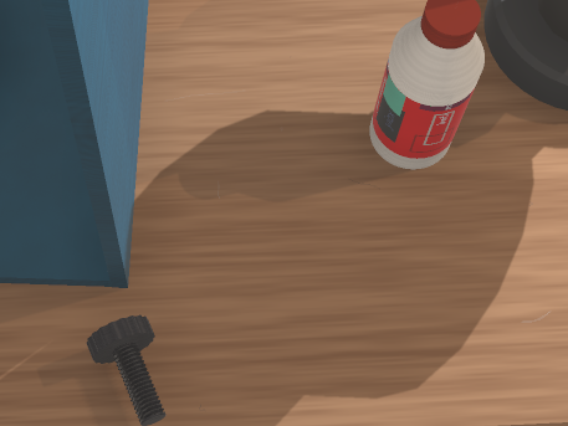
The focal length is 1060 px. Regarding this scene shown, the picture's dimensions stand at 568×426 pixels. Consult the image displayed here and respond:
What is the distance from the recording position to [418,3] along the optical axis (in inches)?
29.34

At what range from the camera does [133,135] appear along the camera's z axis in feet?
2.135

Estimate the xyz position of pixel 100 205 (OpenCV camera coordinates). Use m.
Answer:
(-0.094, -0.004, 0.536)

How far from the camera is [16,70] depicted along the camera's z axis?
693 mm

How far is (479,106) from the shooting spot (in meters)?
0.713

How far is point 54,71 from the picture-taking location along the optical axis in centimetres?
69.4

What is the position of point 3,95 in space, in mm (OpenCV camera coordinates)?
(-183, -77, 684)

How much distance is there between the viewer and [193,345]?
2.072 ft

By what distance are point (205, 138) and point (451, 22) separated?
18.8 cm

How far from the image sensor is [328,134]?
2.289 feet

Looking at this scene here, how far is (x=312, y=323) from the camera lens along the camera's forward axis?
64.2 centimetres
